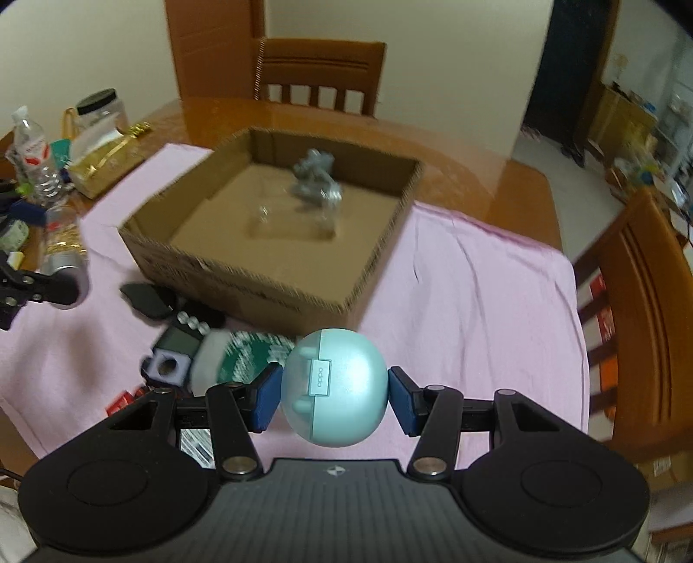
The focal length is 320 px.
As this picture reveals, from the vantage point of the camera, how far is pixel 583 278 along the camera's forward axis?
44.3cm

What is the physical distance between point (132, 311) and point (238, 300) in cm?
14.4

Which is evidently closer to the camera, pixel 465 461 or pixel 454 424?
pixel 454 424

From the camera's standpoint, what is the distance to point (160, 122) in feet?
1.98

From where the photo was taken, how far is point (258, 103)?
0.64 m

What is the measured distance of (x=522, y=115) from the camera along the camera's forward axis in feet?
4.93

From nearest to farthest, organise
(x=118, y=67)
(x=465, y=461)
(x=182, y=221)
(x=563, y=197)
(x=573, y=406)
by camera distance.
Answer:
(x=465, y=461) → (x=573, y=406) → (x=182, y=221) → (x=118, y=67) → (x=563, y=197)

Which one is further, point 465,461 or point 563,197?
point 563,197

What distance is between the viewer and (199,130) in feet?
1.82

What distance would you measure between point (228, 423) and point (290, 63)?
3.173 ft

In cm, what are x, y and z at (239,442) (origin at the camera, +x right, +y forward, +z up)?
(-2.2, 6.6, -3.3)

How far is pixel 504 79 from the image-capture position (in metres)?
1.38

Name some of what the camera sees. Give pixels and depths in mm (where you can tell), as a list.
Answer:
- box (381,259)
- round teal earbud case (342,388): 123 mm

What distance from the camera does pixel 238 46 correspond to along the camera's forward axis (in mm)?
1563

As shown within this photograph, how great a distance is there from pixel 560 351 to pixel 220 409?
0.34 metres

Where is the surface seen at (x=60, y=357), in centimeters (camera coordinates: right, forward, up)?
(-31.0, 26.1, -6.8)

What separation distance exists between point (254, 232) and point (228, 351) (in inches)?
6.45

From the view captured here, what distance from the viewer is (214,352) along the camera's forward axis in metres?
0.23
